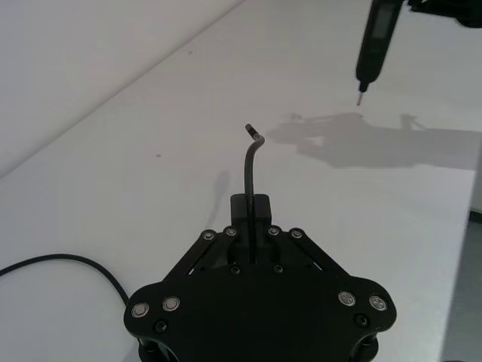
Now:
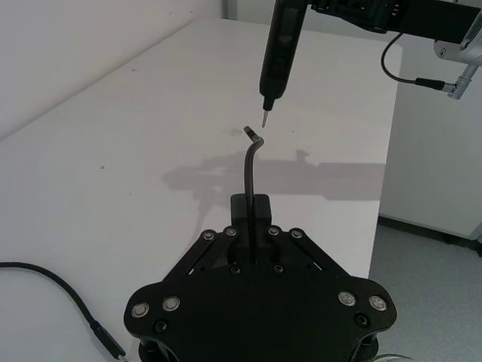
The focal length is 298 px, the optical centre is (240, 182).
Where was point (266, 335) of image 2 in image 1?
on the gripper
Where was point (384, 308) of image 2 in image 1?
on the gripper
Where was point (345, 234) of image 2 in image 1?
[438, 235]
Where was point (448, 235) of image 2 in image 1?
out of view
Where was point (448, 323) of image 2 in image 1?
out of view
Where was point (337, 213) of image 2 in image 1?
[428, 208]
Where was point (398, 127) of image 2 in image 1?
out of view
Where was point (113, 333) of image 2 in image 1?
hidden
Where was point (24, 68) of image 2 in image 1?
[86, 52]
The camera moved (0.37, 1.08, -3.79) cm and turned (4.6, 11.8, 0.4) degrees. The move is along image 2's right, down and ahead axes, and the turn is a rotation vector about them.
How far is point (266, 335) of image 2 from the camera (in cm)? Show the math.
Same point in image 1: it moves with the camera, so can't triangulate
Estimated depth: about 9.3 cm
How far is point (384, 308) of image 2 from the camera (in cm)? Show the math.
Same point in image 1: it moves with the camera, so can't triangulate
Estimated depth: about 10.2 cm
